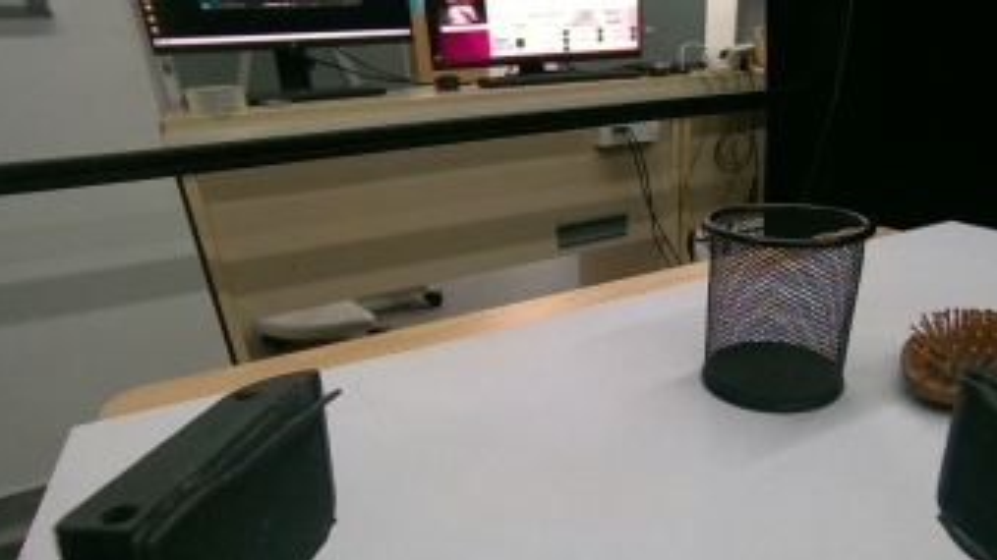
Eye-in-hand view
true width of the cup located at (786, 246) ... 0.076 m.
